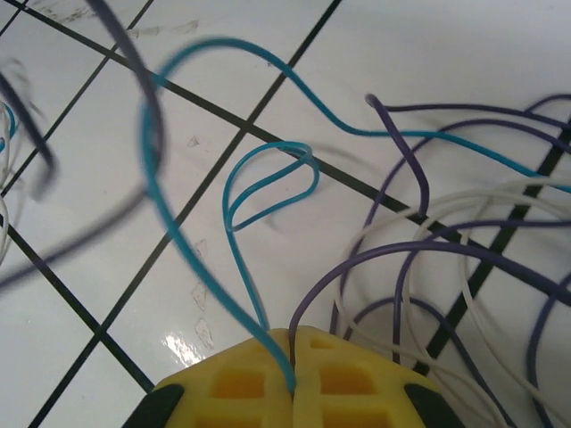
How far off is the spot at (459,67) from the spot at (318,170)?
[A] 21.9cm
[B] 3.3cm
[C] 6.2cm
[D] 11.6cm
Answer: C
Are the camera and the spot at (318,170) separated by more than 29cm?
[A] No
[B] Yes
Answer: A
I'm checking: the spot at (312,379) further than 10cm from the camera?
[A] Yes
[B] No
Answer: B
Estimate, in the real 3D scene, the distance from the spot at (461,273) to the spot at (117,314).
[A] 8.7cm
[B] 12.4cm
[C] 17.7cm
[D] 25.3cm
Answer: B
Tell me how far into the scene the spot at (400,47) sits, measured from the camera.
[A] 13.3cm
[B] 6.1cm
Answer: A
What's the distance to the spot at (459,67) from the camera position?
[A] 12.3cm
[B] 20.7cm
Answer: A
